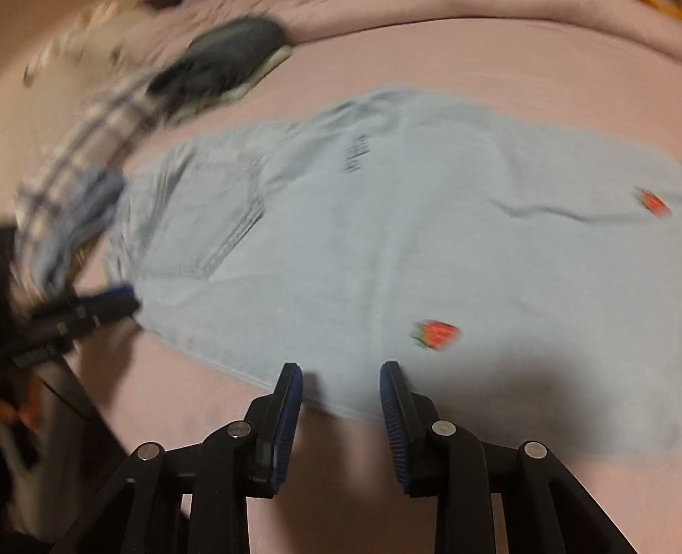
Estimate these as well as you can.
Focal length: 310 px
Question: Can you tell if the spot at column 223, row 436 is more than 50 mm away from the camera?
Answer: Yes.

Question: Is the spot at column 468, row 213 less than 59 mm from the camera?
Answer: No.

Question: Estimate the camera's range to the spot at column 492, row 421.
Answer: Around 95 mm.

